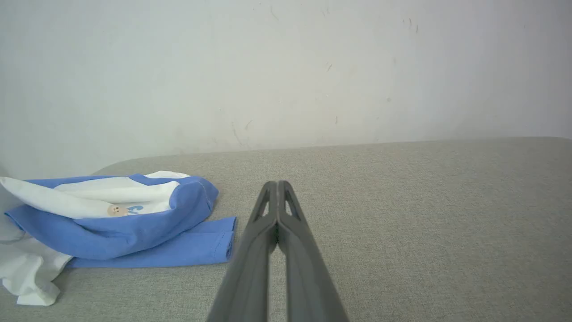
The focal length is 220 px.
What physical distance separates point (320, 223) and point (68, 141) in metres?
0.711

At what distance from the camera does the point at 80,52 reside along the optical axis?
0.455 m

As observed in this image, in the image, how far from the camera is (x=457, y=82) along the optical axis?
51.9 cm

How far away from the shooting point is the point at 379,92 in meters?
0.530

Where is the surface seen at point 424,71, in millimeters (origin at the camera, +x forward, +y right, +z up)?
(503, 326, 196)

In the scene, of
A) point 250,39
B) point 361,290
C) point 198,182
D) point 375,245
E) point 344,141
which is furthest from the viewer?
point 344,141

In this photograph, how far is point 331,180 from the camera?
333 millimetres

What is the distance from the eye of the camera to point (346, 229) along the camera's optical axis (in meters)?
0.253

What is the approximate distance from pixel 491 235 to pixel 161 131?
0.663 meters

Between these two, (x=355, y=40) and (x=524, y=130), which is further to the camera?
(x=524, y=130)

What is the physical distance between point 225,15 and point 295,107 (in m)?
0.241

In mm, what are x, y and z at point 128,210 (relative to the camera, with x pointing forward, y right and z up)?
(248, -176, -62)

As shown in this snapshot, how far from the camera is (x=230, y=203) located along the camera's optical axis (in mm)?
304

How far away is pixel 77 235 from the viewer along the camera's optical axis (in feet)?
0.709

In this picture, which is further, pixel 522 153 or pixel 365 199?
pixel 522 153

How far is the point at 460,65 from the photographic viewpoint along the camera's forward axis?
497mm

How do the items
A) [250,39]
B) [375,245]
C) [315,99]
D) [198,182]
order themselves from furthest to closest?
[315,99]
[250,39]
[198,182]
[375,245]

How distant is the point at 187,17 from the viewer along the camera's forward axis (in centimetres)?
43.0

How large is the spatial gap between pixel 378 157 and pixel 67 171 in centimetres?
85.1

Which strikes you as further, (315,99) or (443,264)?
(315,99)

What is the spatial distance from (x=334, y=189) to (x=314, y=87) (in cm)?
29.1

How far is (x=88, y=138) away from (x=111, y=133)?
74 mm

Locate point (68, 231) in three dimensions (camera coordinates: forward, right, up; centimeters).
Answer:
(21.7, -22.0, -7.8)
